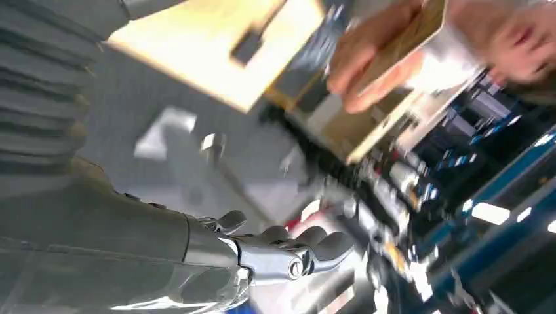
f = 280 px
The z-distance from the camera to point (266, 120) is 2.49 m.
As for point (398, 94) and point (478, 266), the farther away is point (478, 266).
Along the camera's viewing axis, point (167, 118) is 1.66 m out.
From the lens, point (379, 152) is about 4.00 m away.
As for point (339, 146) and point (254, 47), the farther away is point (339, 146).
